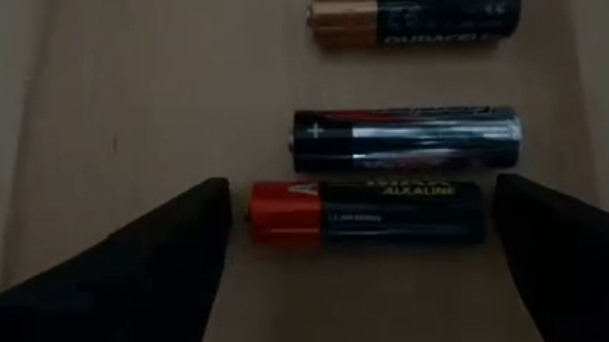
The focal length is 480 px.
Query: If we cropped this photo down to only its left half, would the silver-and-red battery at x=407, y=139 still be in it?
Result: no
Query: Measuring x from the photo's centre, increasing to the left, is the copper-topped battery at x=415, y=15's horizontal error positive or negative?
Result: negative
